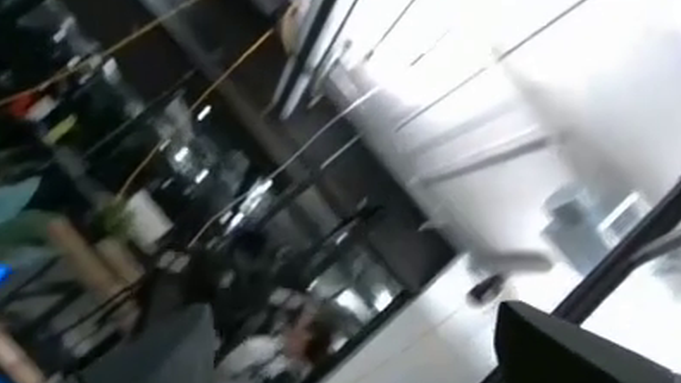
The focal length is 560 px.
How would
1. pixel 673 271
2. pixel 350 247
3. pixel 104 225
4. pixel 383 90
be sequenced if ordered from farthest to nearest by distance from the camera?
1. pixel 350 247
2. pixel 383 90
3. pixel 673 271
4. pixel 104 225

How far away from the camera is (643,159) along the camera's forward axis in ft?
8.20

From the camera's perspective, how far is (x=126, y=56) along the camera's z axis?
162.63 inches

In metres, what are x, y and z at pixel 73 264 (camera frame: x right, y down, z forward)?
(-1.017, 0.278, 2.038)

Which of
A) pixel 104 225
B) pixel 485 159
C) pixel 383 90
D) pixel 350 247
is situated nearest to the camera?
pixel 104 225

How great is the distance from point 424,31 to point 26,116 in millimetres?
2815

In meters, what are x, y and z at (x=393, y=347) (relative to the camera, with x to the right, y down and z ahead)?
(0.441, 1.314, 4.643)

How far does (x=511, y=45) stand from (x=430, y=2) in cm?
50.6

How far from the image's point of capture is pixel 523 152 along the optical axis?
3.11 m

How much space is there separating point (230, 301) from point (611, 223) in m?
2.61

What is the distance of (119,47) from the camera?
13.502 ft

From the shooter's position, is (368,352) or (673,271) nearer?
(673,271)

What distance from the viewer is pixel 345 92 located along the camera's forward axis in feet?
13.85

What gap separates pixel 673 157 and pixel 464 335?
2680 mm

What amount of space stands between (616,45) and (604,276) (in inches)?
63.47

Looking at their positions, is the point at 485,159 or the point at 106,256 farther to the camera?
the point at 485,159

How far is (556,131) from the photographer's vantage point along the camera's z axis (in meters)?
2.81

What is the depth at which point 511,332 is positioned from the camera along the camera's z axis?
10.1 centimetres

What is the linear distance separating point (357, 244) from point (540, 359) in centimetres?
429.0

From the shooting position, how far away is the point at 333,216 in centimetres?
437.7

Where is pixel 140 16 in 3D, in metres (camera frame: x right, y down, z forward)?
(-1.503, -1.305, 4.175)

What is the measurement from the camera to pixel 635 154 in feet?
8.27

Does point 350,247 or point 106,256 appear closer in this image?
point 106,256
